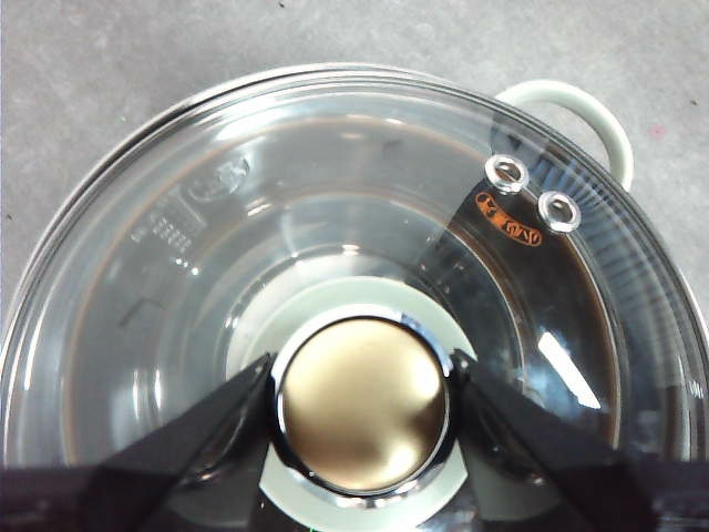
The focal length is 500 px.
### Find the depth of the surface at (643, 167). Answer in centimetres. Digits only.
34.8

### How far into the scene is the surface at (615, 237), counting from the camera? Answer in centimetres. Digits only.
19.2

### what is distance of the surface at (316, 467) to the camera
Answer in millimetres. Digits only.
128

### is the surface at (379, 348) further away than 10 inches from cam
No

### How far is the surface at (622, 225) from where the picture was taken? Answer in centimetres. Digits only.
19.1

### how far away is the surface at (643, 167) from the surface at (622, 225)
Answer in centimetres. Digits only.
19.1

